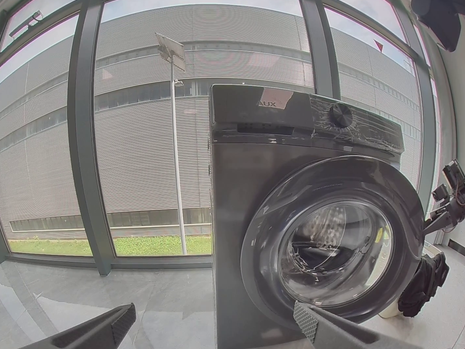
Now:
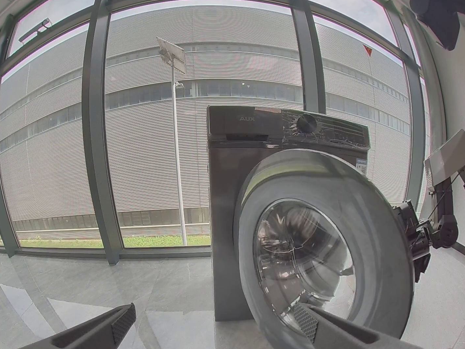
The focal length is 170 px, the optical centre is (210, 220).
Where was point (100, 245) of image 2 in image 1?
[91, 253]
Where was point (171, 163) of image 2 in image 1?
[168, 163]
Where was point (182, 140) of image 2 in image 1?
[181, 140]
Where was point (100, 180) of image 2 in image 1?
[88, 183]
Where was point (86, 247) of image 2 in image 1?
[77, 254]
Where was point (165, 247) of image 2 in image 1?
[161, 256]
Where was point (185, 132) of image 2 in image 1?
[184, 132]
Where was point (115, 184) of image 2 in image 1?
[110, 186]
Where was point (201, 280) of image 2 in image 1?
[200, 295]
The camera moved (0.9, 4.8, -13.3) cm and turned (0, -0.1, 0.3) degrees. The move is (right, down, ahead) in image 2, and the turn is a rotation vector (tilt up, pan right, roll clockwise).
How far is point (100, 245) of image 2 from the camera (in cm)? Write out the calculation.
In image 1: (91, 253)
Lens distortion: too large to triangulate
Estimated depth: about 128.2 cm
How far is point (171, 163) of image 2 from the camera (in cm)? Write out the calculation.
In image 1: (168, 163)
Lens distortion: small
Without the rotation = (168, 163) rotated by (0, 0.1, -0.3) degrees = (168, 163)
Parallax in x = 168 - 171 = -3 px, too small to triangulate
Estimated depth: about 109.6 cm
